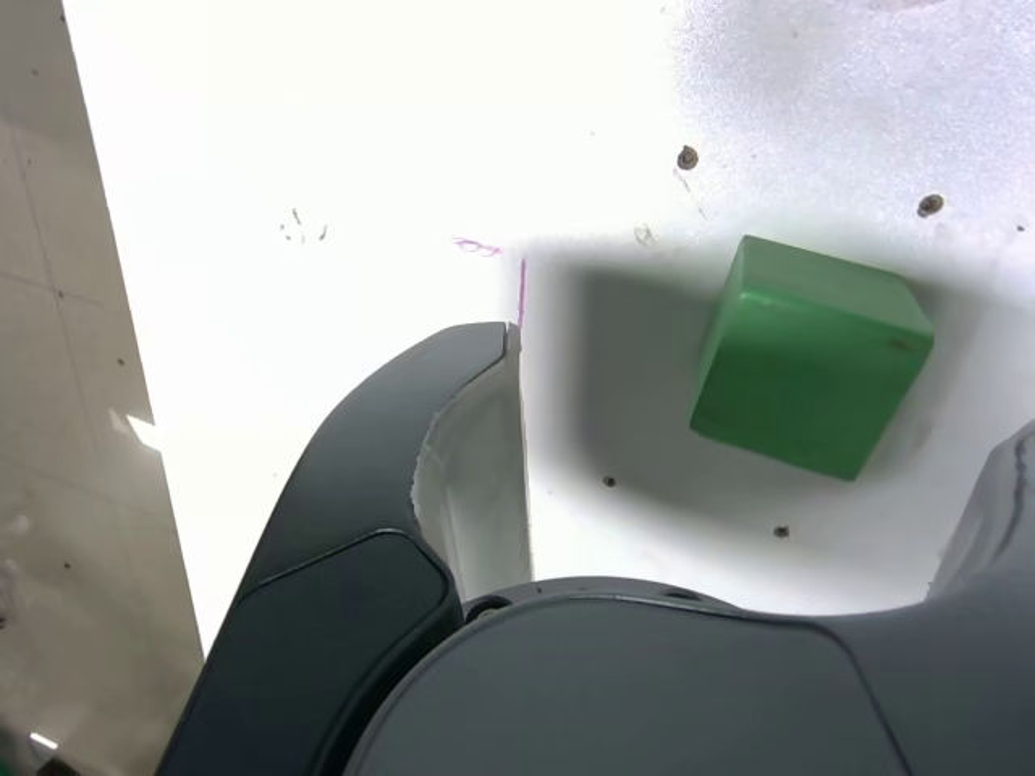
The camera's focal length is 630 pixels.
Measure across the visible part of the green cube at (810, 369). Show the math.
Actual span ~ 5.2 cm
Endpoints: (781, 459), (845, 262)
Span in pixels = sqrt((845 - 781)**2 + (459 - 262)**2) = 207 px
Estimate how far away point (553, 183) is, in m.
0.177
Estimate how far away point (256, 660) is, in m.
0.064
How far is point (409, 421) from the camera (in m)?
0.091
